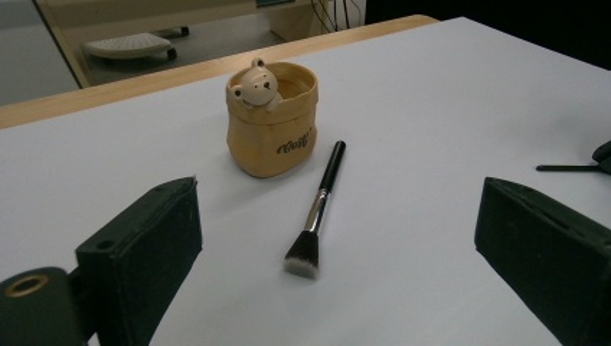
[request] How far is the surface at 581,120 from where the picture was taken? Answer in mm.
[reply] 378
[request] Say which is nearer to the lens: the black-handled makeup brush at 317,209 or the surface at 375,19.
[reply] black-handled makeup brush at 317,209
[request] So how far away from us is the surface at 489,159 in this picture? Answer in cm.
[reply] 32.0
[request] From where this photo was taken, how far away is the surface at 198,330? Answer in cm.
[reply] 19.3
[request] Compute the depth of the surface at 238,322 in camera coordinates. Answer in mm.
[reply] 198
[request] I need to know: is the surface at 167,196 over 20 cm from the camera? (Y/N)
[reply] N
